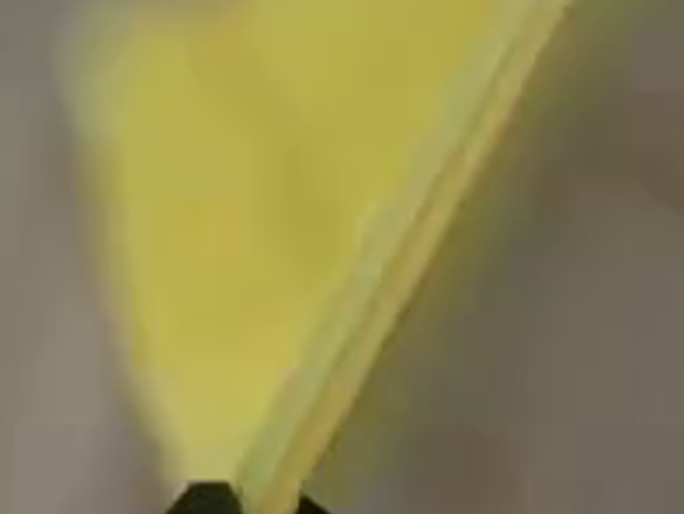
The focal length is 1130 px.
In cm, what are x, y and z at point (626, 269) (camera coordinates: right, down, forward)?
(7.7, 0.4, 33.3)

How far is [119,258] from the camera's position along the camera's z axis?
0.29 metres

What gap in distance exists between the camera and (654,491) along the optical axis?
310 mm

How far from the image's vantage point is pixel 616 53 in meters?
0.36

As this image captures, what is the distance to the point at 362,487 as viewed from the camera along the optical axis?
29.1 centimetres

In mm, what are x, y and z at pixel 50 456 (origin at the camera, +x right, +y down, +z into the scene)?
(-74, 50, 274)

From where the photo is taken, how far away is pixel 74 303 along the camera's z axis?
0.29m

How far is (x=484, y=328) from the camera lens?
31.6 centimetres

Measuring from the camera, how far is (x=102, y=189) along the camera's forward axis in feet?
0.99

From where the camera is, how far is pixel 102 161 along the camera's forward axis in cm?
30.3

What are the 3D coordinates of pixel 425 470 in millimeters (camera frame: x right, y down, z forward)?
(20, 56, 297)

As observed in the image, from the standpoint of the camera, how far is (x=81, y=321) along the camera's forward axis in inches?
11.38

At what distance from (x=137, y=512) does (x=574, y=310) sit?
0.436 ft
